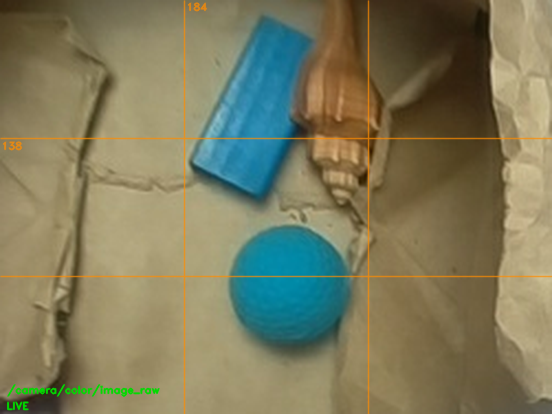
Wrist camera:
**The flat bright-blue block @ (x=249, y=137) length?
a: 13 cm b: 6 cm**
b

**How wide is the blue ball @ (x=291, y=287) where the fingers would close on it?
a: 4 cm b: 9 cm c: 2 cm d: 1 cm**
a

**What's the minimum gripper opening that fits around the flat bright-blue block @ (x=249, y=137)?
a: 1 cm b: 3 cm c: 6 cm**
b

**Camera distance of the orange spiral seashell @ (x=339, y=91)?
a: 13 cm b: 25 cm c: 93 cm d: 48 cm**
b

